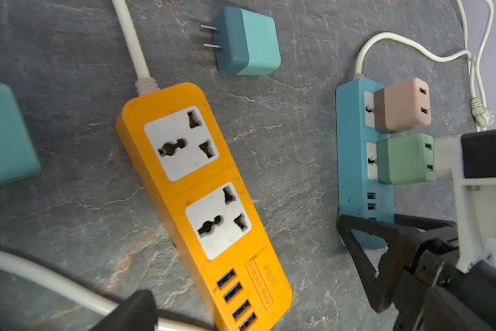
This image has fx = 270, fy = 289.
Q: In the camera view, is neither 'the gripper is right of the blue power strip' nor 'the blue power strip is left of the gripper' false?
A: no
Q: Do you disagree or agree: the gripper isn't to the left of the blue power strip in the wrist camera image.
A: disagree
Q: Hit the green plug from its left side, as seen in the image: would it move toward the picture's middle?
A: no
